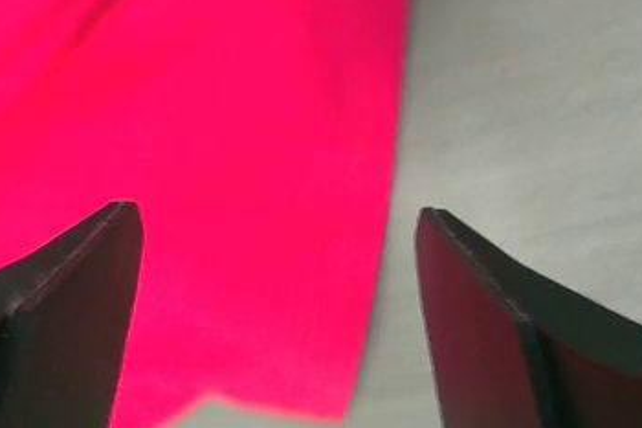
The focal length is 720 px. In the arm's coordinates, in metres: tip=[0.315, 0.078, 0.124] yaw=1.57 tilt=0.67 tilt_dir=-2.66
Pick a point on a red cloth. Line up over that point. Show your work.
Red cloth: at (156, 21)
Spot straight below the gripper: (388, 103)
Error right in the image ≈ -0.086 m
Error up in the image ≈ 0.024 m
Image right, in the arm's axes = (cos(yaw), sin(yaw)) = (cos(1.57), sin(1.57)) = (0.001, 1.000)
Image up, in the arm's axes = (-sin(yaw), cos(yaw)) = (-1.000, 0.001)
Move = error right × image right + error up × image up = -0.086 × (0.001, 1.000) + 0.024 × (-1.000, 0.001) = (-0.024, -0.086) m
New position = tip + move = (0.315, 0.078) + (-0.024, -0.086) = (0.291, -0.008) m
Distance to move = √((-0.024)² + (-0.086)²) = 0.089 m
Lined up before the move (within 0.02 m)? 0.089 ≥ 0.02, so no
